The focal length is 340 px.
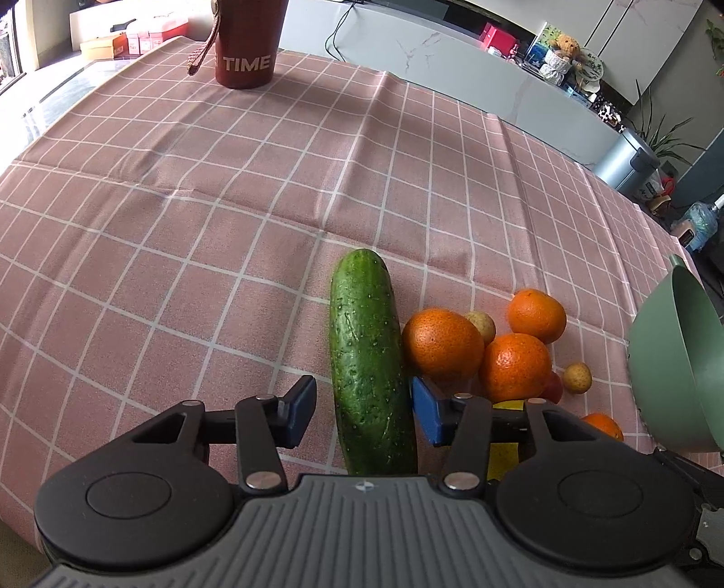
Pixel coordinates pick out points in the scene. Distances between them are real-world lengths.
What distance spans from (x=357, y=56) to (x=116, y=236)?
152.3 centimetres

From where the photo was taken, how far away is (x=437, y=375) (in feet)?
0.54

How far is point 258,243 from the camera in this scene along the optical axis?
0.682 ft

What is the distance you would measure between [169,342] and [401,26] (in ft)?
5.11

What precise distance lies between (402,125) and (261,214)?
0.683ft

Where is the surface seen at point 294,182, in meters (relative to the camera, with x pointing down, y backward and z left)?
(-0.092, -0.244, 0.053)

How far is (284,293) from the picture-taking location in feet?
0.65

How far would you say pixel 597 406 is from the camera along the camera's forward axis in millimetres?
217

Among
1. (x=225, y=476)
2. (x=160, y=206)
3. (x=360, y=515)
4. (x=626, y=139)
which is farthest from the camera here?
(x=626, y=139)

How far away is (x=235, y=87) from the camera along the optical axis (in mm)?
298

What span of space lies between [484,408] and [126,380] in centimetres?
17.3

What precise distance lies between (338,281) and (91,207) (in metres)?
0.20

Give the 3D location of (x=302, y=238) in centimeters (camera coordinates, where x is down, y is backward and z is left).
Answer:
(-4.2, -21.9, 4.0)

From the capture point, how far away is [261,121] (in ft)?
0.90

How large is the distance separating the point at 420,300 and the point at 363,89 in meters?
0.30

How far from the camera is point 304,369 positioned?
0.585 ft

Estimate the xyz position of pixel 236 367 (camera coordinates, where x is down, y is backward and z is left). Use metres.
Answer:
(0.034, -0.168, 0.067)

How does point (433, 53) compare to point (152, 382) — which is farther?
point (433, 53)

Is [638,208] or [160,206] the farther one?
[638,208]

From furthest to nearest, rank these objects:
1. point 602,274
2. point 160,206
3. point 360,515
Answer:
point 602,274 → point 160,206 → point 360,515

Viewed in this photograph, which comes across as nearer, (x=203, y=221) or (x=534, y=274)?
(x=203, y=221)

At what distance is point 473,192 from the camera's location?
0.988 feet

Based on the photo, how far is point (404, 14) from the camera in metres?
1.15
